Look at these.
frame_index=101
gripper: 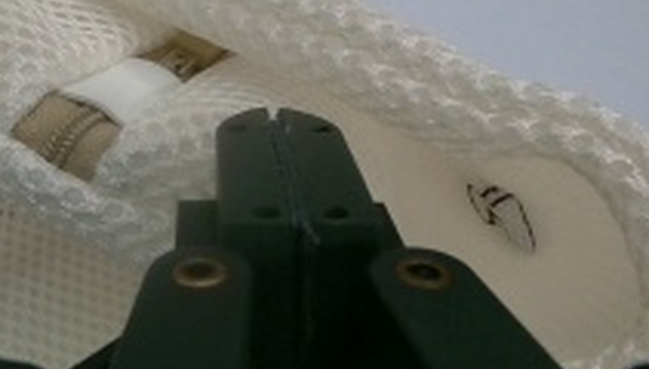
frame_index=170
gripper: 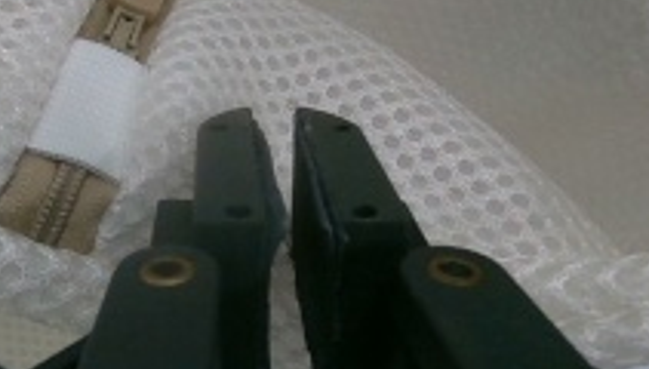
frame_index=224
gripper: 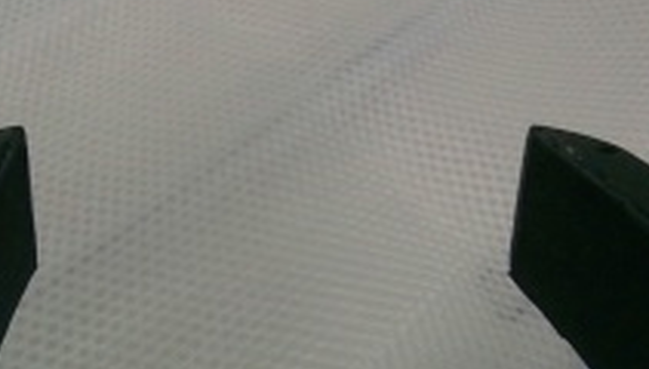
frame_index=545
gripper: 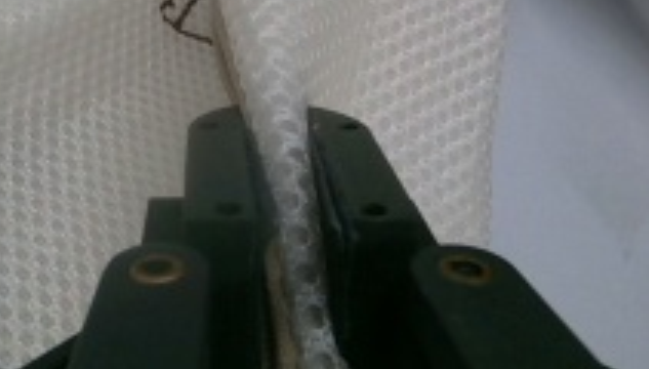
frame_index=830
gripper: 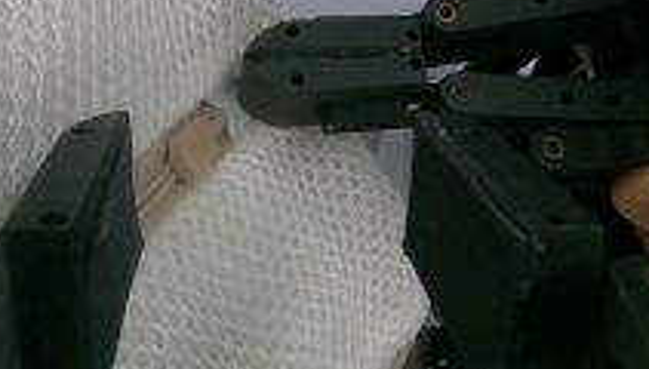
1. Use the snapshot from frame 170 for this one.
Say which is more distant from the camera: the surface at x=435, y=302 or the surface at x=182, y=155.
the surface at x=182, y=155
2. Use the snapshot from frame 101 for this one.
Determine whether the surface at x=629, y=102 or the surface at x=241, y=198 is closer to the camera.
the surface at x=241, y=198
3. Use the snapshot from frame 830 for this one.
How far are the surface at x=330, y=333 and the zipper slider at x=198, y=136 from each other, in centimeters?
approx. 6.1 centimetres
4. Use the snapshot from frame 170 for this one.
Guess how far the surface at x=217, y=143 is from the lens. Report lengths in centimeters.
approx. 10.0 centimetres
